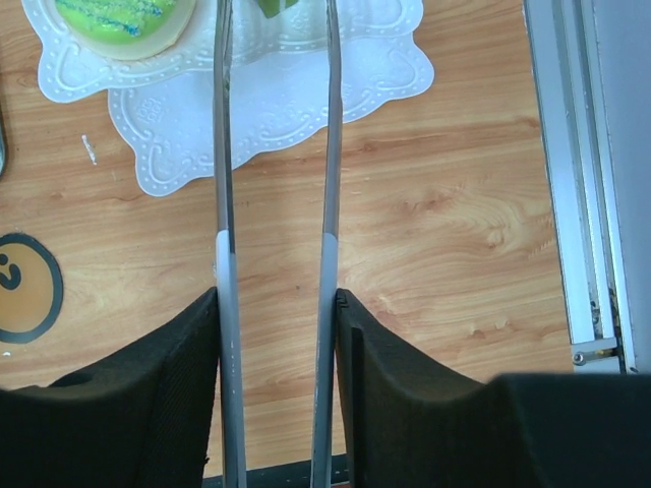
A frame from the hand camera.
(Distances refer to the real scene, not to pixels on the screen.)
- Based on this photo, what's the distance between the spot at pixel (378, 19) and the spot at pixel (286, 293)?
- 0.234 metres
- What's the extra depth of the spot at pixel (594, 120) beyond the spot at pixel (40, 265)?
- 0.056 metres
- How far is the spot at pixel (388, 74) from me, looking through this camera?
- 0.351 metres
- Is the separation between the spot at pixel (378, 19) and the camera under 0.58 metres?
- yes
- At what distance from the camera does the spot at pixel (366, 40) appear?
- 0.354 metres
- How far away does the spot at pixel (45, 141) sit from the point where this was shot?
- 0.344 metres
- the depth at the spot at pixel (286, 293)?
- 0.369 metres
